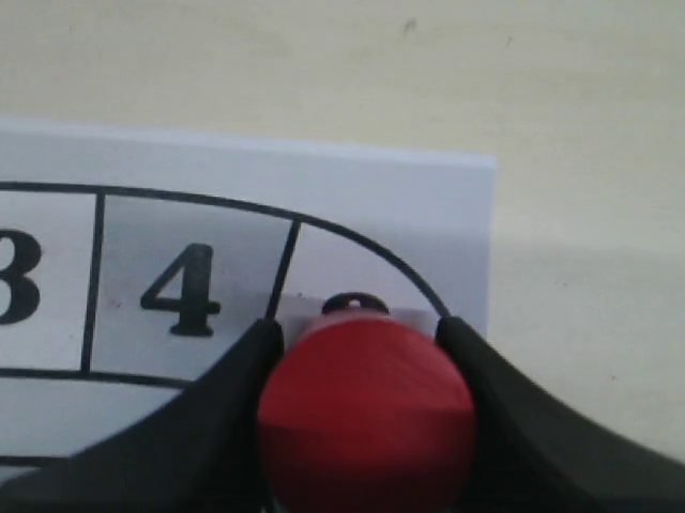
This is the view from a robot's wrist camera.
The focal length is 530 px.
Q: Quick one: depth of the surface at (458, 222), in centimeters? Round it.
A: It's about 14 cm away.
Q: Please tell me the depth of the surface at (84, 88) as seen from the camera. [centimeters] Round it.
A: The surface at (84, 88) sits about 14 cm away.
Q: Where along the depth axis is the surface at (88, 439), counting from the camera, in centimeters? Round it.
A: The depth is 13 cm.
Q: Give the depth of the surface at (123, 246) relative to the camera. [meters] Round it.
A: Maybe 0.14 m.
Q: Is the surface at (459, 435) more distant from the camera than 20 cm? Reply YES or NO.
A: NO
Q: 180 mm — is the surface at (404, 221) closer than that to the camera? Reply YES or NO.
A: YES
